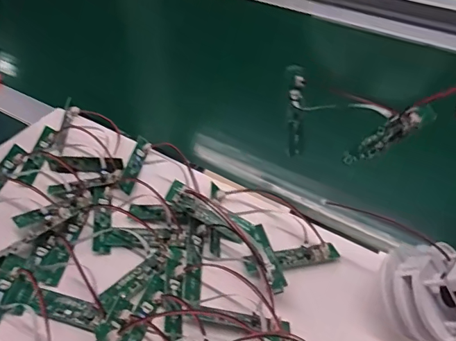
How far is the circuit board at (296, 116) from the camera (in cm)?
41.2
